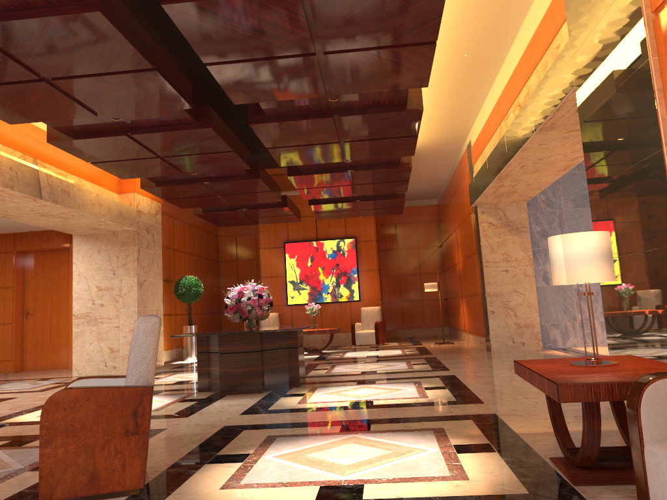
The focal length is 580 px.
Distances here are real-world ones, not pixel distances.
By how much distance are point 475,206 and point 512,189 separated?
1.44 metres

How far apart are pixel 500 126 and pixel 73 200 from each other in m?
6.66

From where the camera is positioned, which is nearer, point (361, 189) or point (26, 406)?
point (26, 406)

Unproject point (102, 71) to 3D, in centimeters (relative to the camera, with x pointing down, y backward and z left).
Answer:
(-147, -543, 217)

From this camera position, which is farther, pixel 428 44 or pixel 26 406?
pixel 26 406

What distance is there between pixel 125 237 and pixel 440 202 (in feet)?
30.1

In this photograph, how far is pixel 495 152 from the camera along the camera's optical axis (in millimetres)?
8488

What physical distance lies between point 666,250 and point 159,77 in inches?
180

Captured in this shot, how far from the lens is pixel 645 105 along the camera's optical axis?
12.4 ft

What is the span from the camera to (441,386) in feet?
21.5

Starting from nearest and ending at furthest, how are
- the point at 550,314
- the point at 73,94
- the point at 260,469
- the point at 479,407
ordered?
the point at 260,469 → the point at 479,407 → the point at 73,94 → the point at 550,314

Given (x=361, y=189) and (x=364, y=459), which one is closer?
(x=364, y=459)

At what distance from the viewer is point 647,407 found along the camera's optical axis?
7.23ft

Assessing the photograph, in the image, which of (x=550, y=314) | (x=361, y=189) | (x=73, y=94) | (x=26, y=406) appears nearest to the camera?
(x=73, y=94)

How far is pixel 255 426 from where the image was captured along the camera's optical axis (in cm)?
487

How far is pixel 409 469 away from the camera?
3292 millimetres

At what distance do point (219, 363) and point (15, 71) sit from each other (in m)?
3.83

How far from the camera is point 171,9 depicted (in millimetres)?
4427

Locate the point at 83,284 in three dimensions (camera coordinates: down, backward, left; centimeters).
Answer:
(114, -1132, 490)

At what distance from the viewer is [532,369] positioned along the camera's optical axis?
319 centimetres

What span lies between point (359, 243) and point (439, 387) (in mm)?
9349

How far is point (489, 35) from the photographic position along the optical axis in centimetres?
715

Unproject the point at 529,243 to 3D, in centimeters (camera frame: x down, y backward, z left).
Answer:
(31, -1069, -363)
